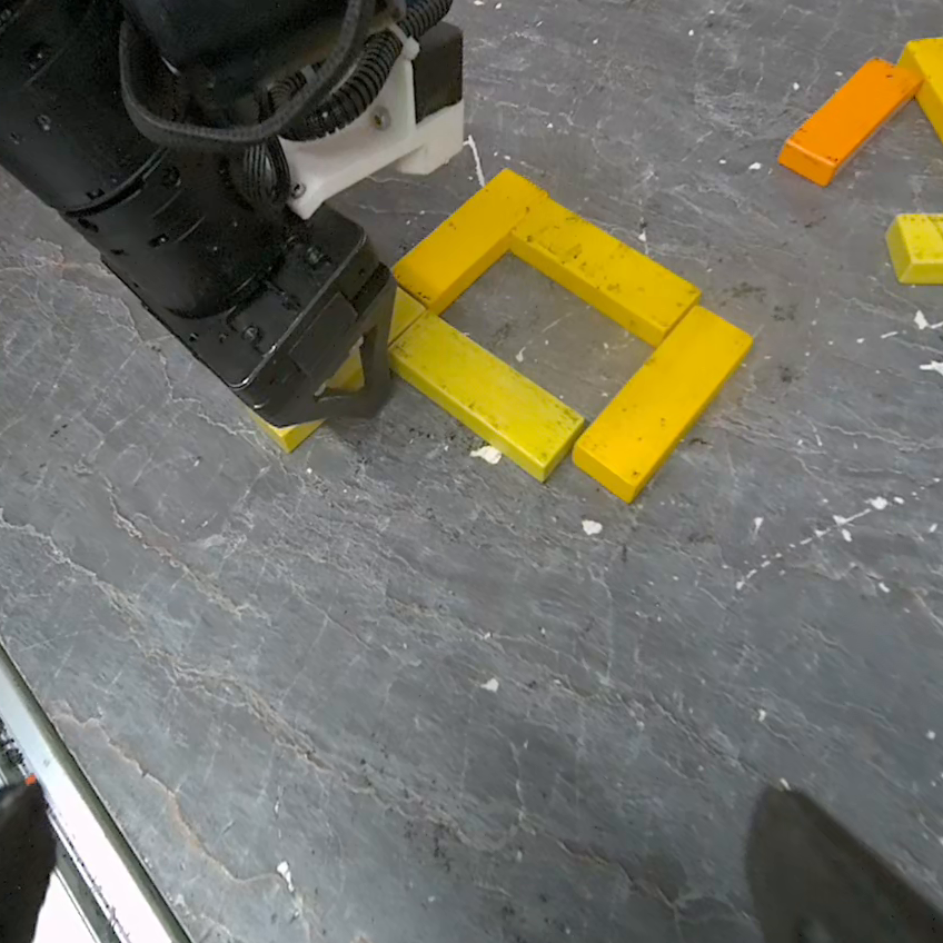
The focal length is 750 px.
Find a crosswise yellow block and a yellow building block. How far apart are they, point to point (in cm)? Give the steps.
Crosswise yellow block: pixel (555, 239), depth ≈ 36.5 cm
Yellow building block: pixel (666, 397), depth ≈ 31.3 cm
Difference in the image plane ≈ 8.1 cm
Depth difference = 36.5 - 31.3 = 5.2 cm
Straight-line distance = sqrt(difference in the image plane^2 + depth difference^2) = sqrt(8.1^2 + 5.2^2) = 9.6 cm
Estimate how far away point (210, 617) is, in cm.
29.7
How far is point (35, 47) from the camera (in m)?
0.171
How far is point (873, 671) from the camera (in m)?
0.264
